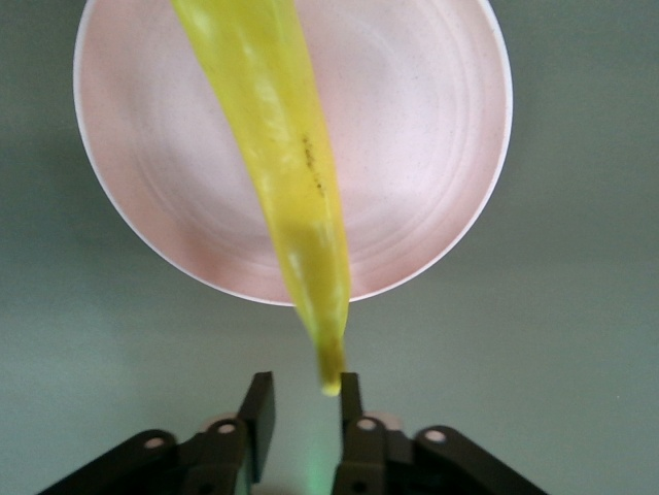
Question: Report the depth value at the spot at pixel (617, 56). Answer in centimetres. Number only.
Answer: 18.4

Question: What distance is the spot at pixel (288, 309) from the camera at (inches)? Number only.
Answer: 11.3

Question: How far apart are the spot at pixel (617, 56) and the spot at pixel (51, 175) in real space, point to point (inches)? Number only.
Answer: 11.7

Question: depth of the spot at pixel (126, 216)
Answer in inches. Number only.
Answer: 8.1

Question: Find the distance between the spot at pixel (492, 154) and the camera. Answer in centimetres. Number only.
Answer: 19.0

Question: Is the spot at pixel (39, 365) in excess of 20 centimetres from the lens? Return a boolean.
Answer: true

